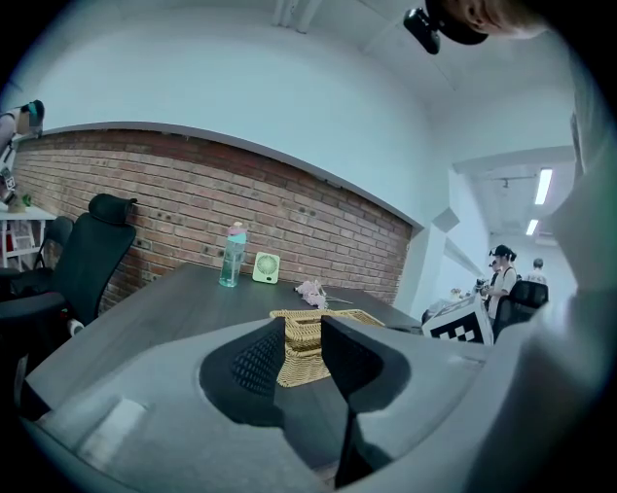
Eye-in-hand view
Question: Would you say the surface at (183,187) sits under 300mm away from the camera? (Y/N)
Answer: N

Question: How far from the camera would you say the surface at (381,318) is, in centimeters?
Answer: It's roughly 64cm from the lens.

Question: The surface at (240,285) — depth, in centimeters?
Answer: Looks like 63cm.

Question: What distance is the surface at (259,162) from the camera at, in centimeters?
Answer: 76cm.

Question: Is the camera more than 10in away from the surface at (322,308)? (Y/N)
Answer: Y

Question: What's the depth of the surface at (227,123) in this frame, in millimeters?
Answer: The camera is 551mm from the surface at (227,123).

